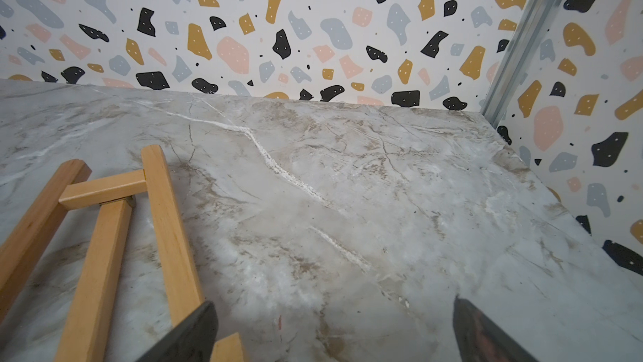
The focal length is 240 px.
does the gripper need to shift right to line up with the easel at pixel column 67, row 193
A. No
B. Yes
A
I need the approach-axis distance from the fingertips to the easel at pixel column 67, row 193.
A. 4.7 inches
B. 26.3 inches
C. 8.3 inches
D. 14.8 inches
A
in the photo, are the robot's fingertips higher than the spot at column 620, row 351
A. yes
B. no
A
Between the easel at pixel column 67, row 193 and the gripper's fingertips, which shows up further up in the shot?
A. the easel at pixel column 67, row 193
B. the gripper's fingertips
A
